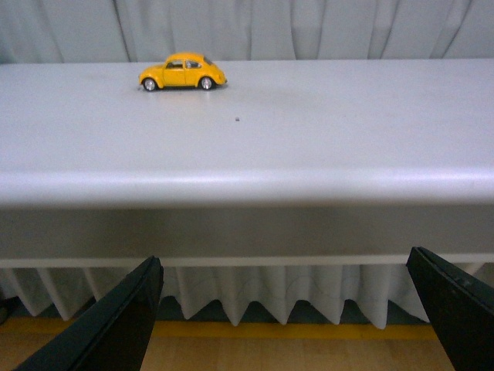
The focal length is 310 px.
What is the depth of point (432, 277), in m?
0.087
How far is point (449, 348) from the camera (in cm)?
8.3
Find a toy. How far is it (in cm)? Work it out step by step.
Location: (186, 69)
Edge pixels: (142, 72), (220, 70)
Size in pixels = sqrt((220 - 142)^2 + (72 - 70)^2) = 78 px
Real size ≈ 11.5 cm
Distance = focal length * real size / size in pixels = 310 * 11.5 / 78 = 45.7 cm
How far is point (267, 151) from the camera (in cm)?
27.7
